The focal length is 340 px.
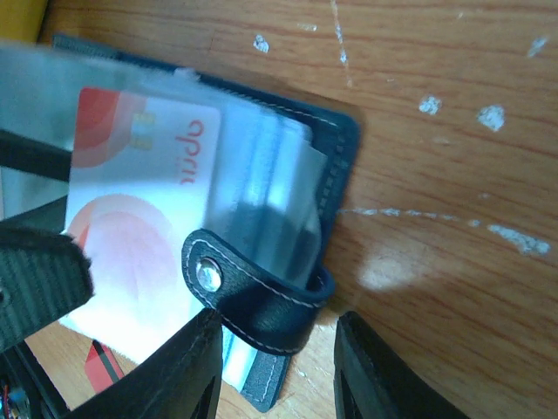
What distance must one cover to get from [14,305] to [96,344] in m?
0.17

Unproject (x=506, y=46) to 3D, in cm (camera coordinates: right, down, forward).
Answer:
(4.3, -3.0, 6.4)

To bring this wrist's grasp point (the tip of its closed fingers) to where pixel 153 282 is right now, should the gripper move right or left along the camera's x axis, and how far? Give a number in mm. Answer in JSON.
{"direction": "left", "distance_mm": 42}

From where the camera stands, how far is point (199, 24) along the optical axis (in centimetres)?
11.3

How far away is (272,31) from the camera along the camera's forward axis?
0.10 m

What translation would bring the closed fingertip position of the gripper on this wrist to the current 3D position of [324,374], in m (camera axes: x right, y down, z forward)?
(0.013, 0.019, 0.009)

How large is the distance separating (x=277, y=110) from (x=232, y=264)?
0.04 meters

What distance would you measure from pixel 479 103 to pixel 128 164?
0.319 feet

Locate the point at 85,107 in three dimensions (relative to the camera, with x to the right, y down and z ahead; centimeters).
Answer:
(-6.3, -3.3, 11.1)

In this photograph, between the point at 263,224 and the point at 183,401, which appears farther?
the point at 263,224

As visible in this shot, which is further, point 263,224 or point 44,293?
point 263,224

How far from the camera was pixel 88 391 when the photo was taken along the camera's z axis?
24.4 centimetres

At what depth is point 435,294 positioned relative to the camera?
80 millimetres

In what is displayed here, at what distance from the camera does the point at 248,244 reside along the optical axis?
0.311ft

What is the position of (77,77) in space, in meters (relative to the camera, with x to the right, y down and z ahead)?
(-0.075, -0.049, 0.126)

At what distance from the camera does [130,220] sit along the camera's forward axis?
0.11m

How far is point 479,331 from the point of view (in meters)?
0.07

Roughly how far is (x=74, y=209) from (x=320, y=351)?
95 mm

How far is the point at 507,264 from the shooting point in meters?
0.07

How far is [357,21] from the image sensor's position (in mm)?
80

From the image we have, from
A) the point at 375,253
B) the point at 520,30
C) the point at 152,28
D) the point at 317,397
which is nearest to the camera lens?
the point at 520,30

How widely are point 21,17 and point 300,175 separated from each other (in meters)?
0.18

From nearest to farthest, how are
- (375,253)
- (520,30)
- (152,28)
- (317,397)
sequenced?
(520,30)
(375,253)
(317,397)
(152,28)

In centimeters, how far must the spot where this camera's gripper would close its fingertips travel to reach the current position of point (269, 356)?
2.1

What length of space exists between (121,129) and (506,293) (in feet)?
0.37

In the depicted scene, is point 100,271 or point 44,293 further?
point 100,271

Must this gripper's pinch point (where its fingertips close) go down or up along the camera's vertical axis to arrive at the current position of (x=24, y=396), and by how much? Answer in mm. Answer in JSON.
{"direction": "down", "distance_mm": 164}
